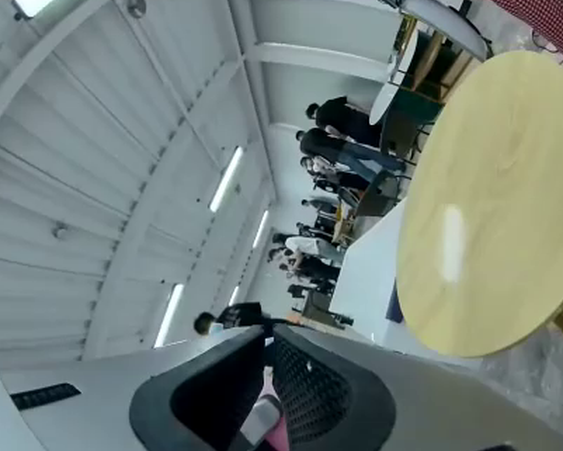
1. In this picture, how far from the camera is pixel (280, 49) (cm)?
Maybe 236.3 cm.
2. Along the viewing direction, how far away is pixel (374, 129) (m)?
Roughly 2.376 m from the viewpoint.
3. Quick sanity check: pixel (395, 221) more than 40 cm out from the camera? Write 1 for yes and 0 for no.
1
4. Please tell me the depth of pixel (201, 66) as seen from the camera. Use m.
2.038 m or so.
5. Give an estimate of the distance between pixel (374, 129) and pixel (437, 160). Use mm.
I get 2286 mm.
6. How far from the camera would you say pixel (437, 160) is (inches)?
18.2 in.
